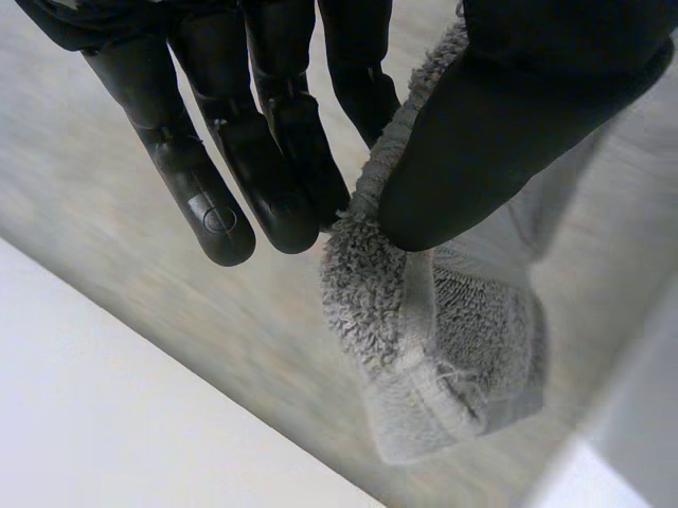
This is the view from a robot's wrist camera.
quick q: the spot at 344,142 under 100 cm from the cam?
Yes.
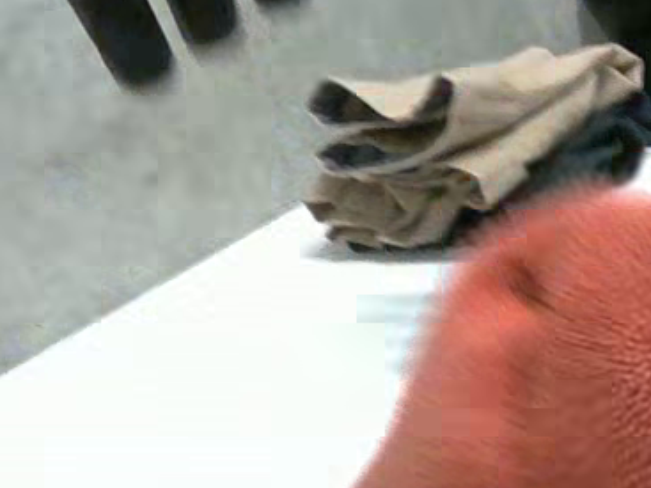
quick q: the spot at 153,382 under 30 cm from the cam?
No.
